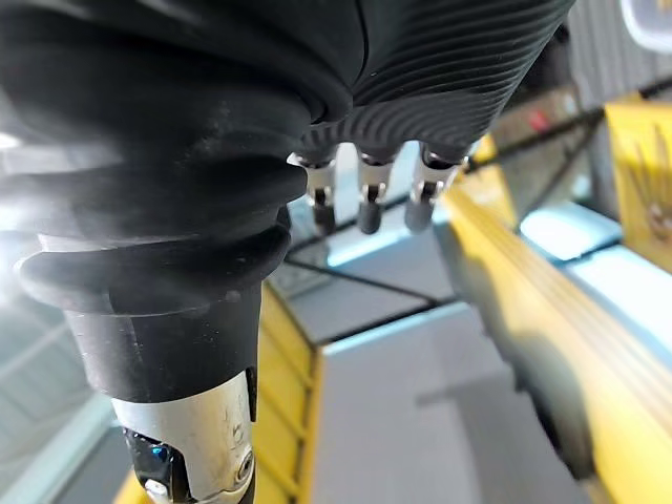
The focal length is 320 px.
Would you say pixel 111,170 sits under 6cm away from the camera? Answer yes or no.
Yes.
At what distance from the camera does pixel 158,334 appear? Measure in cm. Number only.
6.1
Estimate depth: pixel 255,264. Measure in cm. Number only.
6.1
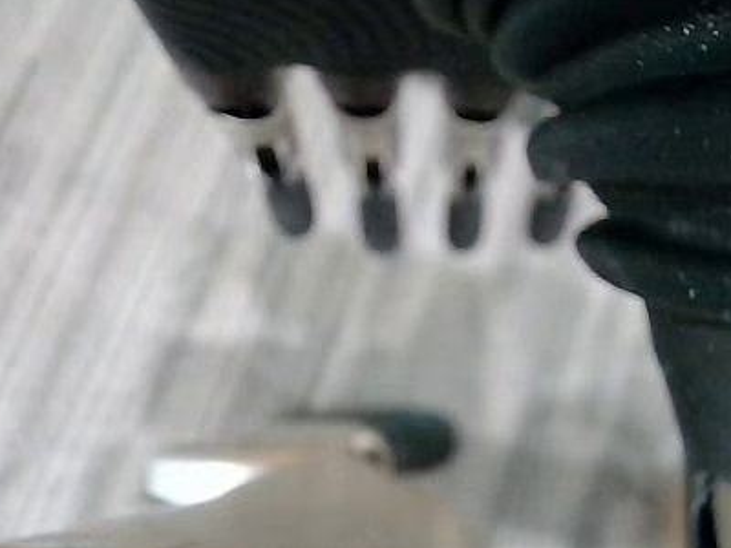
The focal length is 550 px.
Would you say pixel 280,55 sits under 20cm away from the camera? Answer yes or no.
Yes.
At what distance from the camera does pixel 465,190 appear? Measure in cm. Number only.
18.1
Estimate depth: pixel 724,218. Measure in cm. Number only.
5.1
